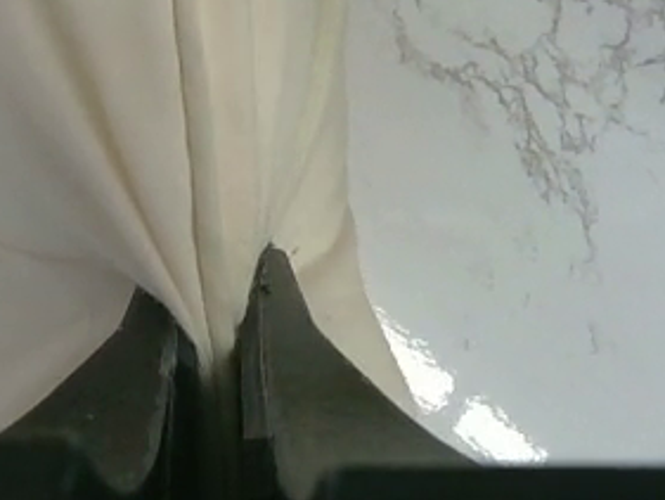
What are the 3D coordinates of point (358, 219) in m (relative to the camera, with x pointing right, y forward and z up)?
(0.010, 0.397, 0.014)

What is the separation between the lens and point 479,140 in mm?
420

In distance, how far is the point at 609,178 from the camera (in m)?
0.440

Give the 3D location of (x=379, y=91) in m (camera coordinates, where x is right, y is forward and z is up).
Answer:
(0.020, 0.406, 0.069)

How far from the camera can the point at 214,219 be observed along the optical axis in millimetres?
106

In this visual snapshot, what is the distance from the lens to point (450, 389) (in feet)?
1.329

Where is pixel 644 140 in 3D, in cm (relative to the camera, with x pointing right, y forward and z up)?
(14.5, 44.8, 5.2)

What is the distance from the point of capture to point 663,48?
0.456m

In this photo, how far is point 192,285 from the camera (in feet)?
0.343

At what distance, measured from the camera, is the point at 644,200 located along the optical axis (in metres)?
0.445

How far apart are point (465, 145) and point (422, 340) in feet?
0.287

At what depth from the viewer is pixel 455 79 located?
16.47 inches

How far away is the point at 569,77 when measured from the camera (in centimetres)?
43.8
